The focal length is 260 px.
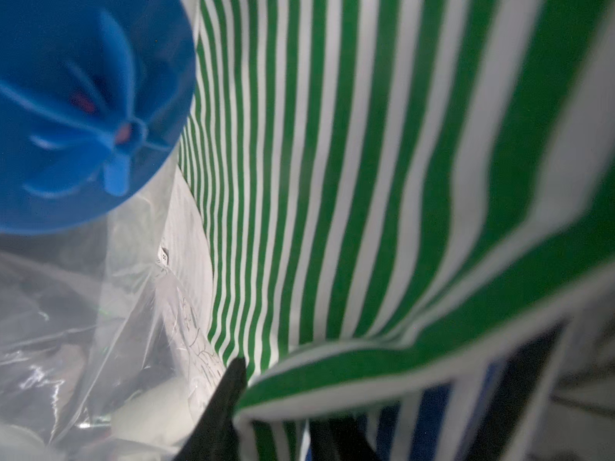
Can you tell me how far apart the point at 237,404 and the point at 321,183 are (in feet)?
0.221

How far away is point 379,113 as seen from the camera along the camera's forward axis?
0.067 meters

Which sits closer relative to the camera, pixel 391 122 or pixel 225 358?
pixel 391 122

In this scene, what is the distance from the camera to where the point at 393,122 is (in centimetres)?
6.5

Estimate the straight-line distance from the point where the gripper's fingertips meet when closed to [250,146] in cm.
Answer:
8.2

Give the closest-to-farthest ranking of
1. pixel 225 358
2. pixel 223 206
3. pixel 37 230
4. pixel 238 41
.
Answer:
pixel 37 230
pixel 238 41
pixel 223 206
pixel 225 358

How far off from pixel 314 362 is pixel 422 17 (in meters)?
0.087

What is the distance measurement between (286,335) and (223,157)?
0.082 meters

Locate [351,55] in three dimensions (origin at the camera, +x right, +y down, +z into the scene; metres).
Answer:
(0.011, -0.041, 0.066)

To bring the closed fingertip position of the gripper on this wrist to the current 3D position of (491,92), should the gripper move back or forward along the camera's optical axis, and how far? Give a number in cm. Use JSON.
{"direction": "back", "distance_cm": 3.7}

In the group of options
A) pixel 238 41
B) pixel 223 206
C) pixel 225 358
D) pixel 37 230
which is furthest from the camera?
pixel 225 358

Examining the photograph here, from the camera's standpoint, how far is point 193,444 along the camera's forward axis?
0.059m

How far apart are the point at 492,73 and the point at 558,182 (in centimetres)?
2.4

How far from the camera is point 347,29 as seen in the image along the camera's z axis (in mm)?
65

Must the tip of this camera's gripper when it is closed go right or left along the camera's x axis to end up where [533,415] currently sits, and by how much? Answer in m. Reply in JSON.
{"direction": "right", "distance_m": 0.061}

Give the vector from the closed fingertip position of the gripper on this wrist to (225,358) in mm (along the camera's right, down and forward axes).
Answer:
(-41, 24, 59)

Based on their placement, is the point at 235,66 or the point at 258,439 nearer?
the point at 258,439

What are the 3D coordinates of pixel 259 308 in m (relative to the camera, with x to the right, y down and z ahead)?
(-0.024, 0.035, 0.124)

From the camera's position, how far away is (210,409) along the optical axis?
0.226ft

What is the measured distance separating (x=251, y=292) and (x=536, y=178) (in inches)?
4.27

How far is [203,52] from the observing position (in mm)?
105

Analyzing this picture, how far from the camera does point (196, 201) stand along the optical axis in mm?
150

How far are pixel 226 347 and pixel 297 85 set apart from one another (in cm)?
13.8

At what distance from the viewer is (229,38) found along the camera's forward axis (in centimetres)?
9.2

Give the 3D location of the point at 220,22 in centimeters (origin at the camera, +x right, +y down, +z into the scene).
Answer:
(-3.3, -7.3, 9.3)

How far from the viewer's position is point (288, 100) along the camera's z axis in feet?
0.274

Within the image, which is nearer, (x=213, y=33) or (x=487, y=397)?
(x=487, y=397)
